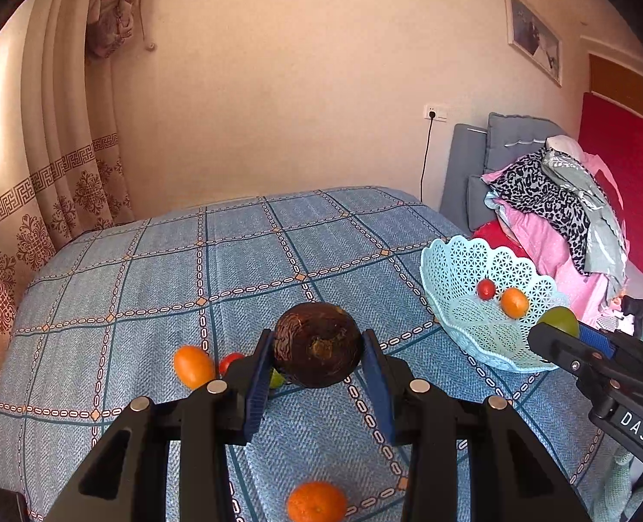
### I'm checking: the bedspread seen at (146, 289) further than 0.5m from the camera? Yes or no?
No.

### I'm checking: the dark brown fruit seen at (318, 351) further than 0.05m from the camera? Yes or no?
Yes.

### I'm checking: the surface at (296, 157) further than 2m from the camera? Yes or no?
No.

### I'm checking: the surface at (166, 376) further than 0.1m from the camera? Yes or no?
Yes.

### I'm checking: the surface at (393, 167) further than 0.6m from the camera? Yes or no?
Yes.

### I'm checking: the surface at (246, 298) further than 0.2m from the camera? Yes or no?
Yes.

